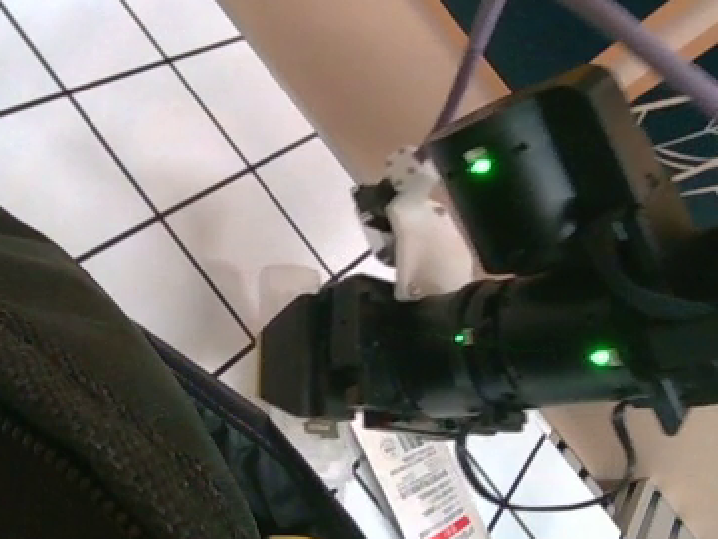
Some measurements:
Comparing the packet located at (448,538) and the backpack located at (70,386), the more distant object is the packet.
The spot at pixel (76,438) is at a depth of 6.5 centimetres.
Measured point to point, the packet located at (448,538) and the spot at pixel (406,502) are 3.8 centimetres apart.
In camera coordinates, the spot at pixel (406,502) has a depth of 50.1 centimetres.
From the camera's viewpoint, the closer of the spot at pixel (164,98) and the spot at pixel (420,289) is the spot at pixel (420,289).
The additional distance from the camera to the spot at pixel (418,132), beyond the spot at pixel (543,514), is 9.1 centimetres.
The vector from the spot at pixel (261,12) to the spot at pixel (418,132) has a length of 18.1 centimetres.
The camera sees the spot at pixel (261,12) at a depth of 71.3 centimetres.
